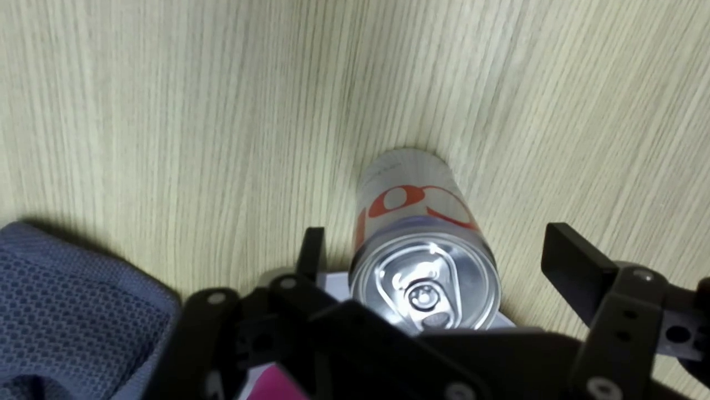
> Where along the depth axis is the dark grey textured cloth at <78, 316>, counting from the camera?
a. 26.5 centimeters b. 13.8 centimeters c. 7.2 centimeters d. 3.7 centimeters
a
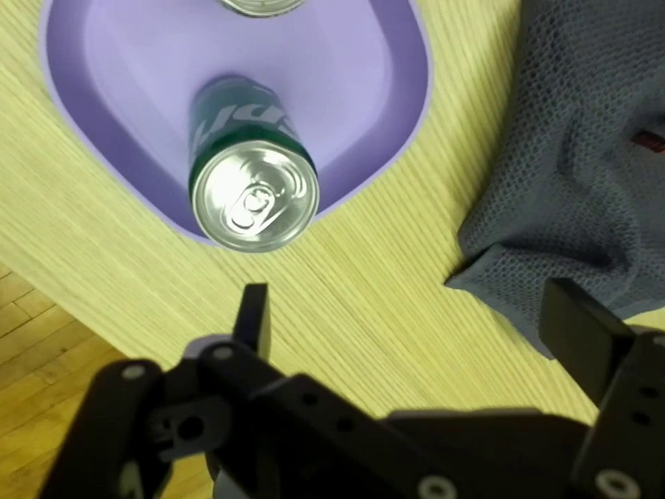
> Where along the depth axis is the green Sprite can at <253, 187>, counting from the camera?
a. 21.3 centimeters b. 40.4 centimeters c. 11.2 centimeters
a
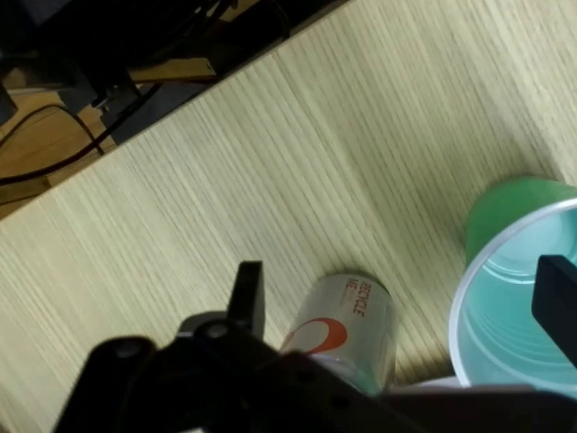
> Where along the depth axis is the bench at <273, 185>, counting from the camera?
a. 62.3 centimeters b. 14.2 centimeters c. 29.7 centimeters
c
